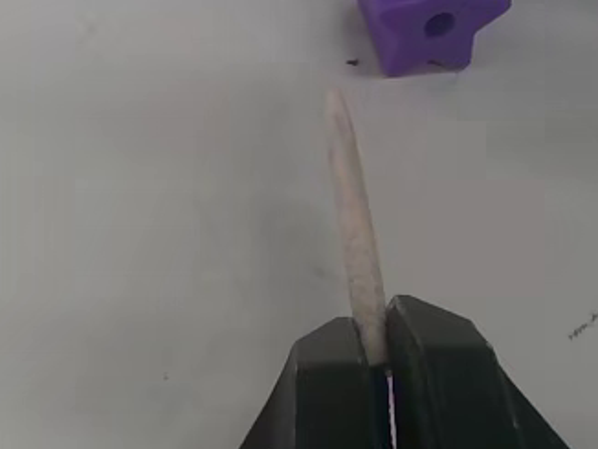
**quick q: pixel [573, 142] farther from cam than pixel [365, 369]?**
Yes

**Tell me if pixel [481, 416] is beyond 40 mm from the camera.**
Yes

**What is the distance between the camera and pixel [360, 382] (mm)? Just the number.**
73

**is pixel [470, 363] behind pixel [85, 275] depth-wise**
No

